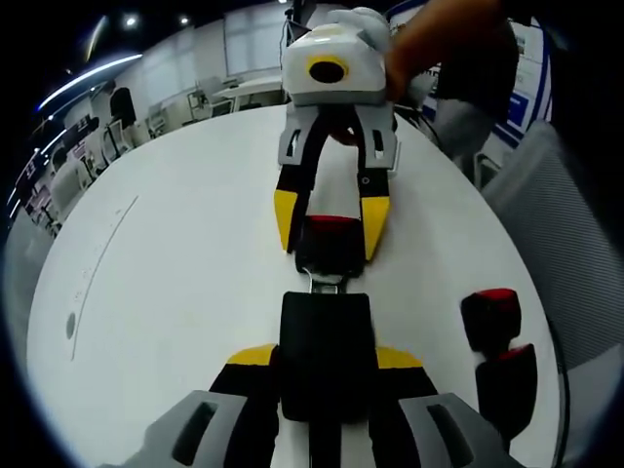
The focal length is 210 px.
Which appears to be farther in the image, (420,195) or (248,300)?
(420,195)

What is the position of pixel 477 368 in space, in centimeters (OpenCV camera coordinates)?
(12.1, 9.3, 10.3)

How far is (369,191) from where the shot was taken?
0.143 meters

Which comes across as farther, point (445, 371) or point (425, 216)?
point (425, 216)

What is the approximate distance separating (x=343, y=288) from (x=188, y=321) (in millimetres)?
126

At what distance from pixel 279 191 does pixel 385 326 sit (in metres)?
0.130

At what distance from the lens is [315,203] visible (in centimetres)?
21.1

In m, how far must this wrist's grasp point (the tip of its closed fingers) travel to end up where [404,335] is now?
0.057

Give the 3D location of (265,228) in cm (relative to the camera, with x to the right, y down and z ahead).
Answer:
(-5.2, -1.8, 18.9)

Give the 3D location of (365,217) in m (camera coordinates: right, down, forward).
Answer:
(0.032, -0.022, 0.146)

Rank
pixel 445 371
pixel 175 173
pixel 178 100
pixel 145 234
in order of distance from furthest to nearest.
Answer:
pixel 178 100
pixel 175 173
pixel 145 234
pixel 445 371

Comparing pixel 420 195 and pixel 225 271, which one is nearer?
pixel 225 271

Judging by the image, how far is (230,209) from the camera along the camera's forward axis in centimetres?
20.8

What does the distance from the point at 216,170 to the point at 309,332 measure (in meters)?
0.275

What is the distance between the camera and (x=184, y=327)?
0.418 feet

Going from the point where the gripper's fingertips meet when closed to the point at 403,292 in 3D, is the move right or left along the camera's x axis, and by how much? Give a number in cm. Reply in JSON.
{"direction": "right", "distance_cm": 6.1}

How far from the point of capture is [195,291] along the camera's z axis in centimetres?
14.7

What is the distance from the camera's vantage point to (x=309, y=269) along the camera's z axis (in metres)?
0.145

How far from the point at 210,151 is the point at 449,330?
17.19 inches

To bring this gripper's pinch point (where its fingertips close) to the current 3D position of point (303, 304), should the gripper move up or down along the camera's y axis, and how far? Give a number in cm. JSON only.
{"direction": "up", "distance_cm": 2.7}

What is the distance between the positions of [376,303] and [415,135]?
39.3 cm

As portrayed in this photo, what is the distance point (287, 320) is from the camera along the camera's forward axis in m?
0.106

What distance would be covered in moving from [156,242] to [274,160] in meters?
0.194

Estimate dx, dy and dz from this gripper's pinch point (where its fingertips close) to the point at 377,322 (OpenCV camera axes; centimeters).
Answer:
(3.7, -0.6, 1.9)

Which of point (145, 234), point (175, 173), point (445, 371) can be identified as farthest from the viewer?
point (175, 173)

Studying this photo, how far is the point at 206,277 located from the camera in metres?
0.156

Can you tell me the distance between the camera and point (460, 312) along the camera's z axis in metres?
0.134
